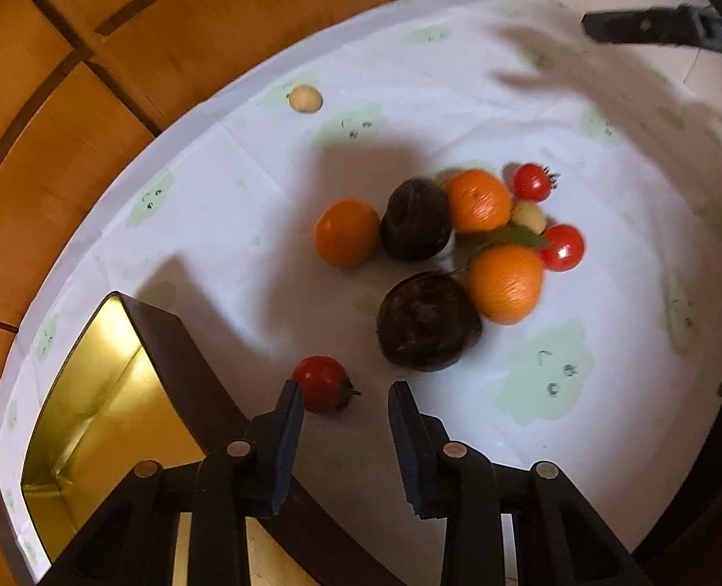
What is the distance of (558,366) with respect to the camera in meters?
0.142

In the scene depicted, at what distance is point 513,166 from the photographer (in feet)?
0.621

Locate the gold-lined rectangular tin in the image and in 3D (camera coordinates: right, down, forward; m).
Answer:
(91, 388), at (-0.195, 0.068, 0.157)

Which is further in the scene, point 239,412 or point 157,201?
point 157,201

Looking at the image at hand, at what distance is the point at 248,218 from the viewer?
0.204 m

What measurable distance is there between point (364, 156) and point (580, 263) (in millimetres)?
161

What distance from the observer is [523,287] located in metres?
0.127

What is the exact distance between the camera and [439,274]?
152 millimetres

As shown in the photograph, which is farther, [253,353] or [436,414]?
[253,353]

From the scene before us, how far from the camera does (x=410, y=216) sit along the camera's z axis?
0.501 feet

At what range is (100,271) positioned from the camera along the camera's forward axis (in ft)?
0.721

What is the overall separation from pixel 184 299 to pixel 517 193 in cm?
22.9

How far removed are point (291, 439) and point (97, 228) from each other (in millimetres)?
329

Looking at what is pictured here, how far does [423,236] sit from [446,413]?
88 mm

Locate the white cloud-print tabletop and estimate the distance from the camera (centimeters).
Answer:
(602, 349), 13.9 centimeters

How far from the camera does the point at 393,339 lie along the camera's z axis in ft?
0.466

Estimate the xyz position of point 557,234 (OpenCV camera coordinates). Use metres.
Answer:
(0.108, -0.033, 0.146)

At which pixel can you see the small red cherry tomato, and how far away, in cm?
(320, 383), 13.7 cm

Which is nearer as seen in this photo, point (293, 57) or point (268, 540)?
point (268, 540)

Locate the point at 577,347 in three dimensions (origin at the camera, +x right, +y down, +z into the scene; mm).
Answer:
(121, 28, 143)
